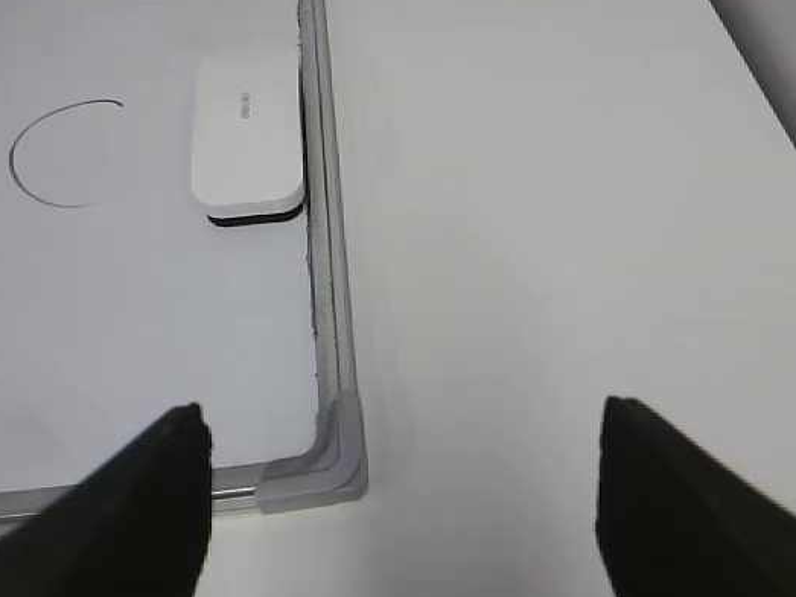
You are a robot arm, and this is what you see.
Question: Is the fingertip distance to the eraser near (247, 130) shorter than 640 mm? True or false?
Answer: True

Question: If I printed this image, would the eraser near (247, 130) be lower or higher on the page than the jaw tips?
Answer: Higher

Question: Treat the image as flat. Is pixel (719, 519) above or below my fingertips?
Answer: Below

